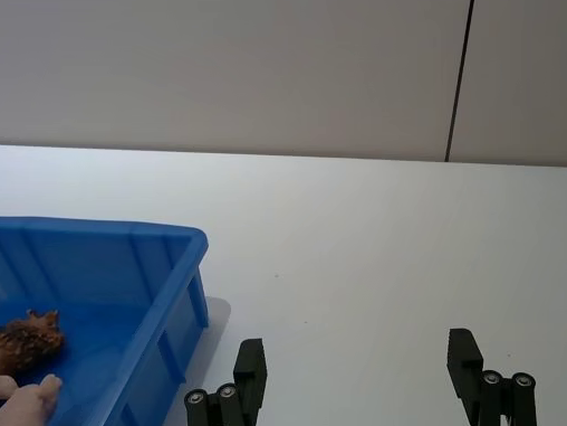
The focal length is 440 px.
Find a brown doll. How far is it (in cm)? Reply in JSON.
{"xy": [28, 338], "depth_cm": 27.1}
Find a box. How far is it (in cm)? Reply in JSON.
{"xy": [180, 245], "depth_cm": 28.9}
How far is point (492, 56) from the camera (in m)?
0.457
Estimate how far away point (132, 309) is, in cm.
32.3
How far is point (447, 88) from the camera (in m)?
0.480
